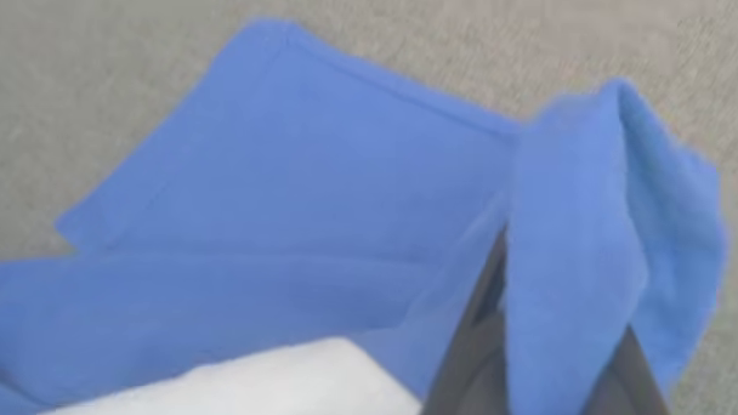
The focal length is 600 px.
Operator: Between the garment at (291, 231) and pixel (306, 22), which is at greater depth?
Robot: Pixel (306, 22) is the more distant one.
Operator: Compute the depth of pixel (239, 44) in camera coordinates.
Robot: The depth is 23.8 centimeters.
Operator: Guess how far pixel (447, 56) is from the lens.
Robot: Its depth is about 21.3 centimeters.
Operator: What's the as-the-crow-flies distance from pixel (277, 290) to pixel (239, 44)?
Robot: Best guess: 10.0 centimeters.
Operator: For this image, determine the depth of pixel (480, 117).
Robot: The depth is 19.7 centimeters.
Operator: the depth at pixel (115, 337)?
Robot: Roughly 19.9 centimeters from the viewpoint.
